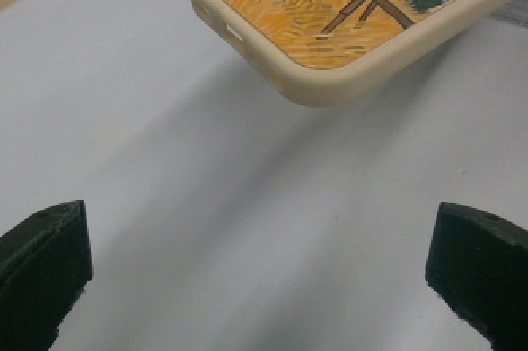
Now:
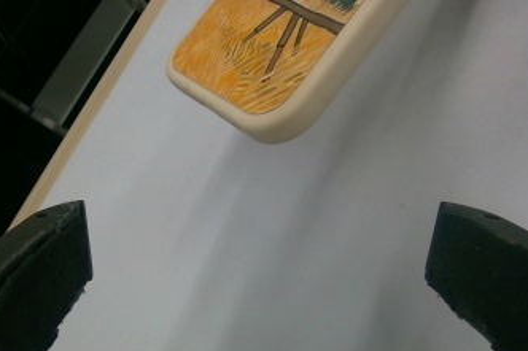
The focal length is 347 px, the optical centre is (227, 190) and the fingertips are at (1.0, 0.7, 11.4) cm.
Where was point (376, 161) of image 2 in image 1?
[317, 169]
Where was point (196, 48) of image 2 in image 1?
out of view
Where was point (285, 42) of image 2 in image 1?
[349, 12]
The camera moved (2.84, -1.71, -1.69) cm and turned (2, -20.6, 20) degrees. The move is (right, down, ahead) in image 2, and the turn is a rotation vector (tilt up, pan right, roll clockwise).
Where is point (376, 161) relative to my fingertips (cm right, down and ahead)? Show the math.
Same point in image 1: (317, 169)
Lens distortion: small
Corrected for the turn = (317, 169) rotated by (-2, 20.6, -20) degrees = (454, 120)
Parallax in x = 454 - 376 = 78 px
Pixels from centre = 454 - 227 = 227 px
Depth = (focal length * move right - pixels from centre * move ahead) / parallax = (347 * 2.84 - 227 * (-1.69)) / 78 = (985.48 - (-383.63)) / 78 = 1369.11 / 78 = 17.6 cm
Right of the camera = (x - centre x) * depth / focal length = (376 - 227) * 17.6 / 347 = 7.6 cm
Down from the camera = (y - centre y) * depth / focal length = (161 - 190) * 17.6 / 347 = -1.5 cm
Offset = (right, down, depth) - fingertips = (7.6, -1.5, 17.6) - (1.0, 0.7, 11.4) = (6.6, -2.2, 6.2) cm
Between the fingers? no
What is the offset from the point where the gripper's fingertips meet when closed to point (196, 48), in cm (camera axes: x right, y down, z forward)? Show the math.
Same point in image 1: out of view, so can't triangulate
Estimated depth: about 13.6 cm
Right of the camera = (x - centre x) * depth / focal length = (196 - 227) * 13.6 / 347 = -1.2 cm
Down from the camera = (y - centre y) * depth / focal length = (48 - 190) * 13.6 / 347 = -5.6 cm
Offset = (right, down, depth) - fingertips = (-1.2, -5.6, 13.6) - (1.0, 0.7, 11.4) = (-2.2, -6.3, 2.2) cm
Between the fingers? no
